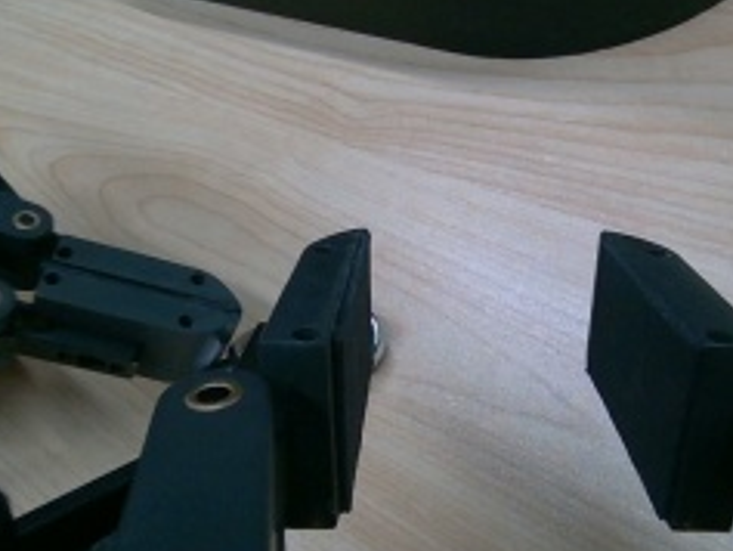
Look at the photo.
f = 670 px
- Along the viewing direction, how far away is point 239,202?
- 20.5 centimetres.
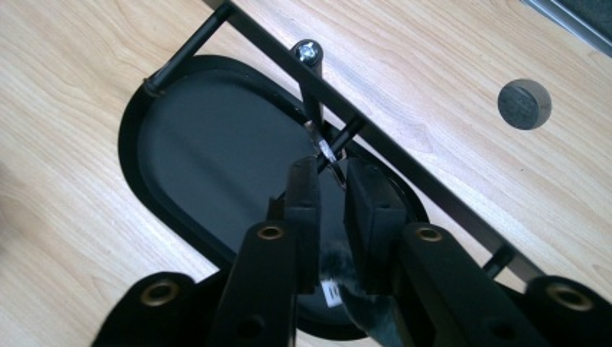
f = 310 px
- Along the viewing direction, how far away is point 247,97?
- 30.2 centimetres.
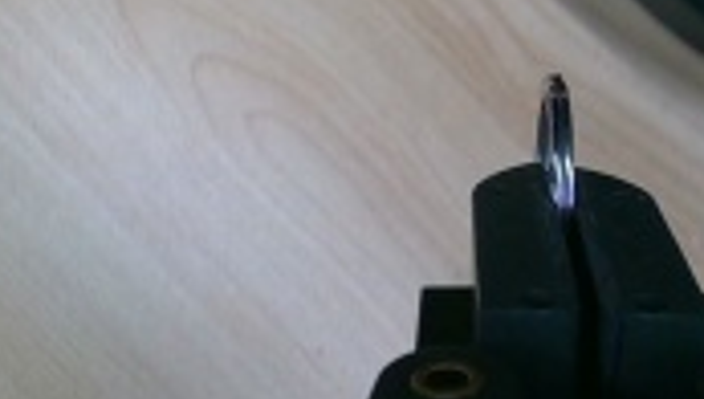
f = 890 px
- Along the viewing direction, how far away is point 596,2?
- 22.4 centimetres.
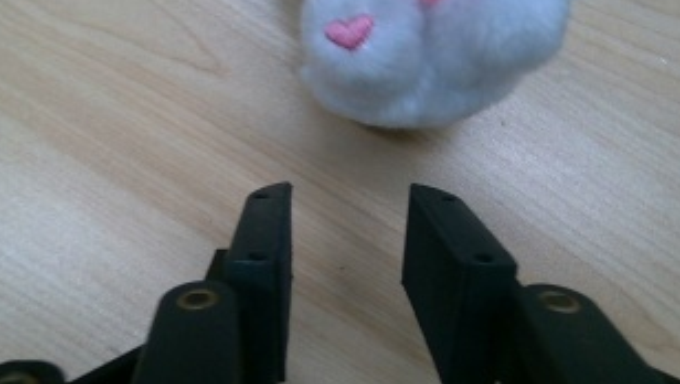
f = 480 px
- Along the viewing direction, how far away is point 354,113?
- 10.7 centimetres.
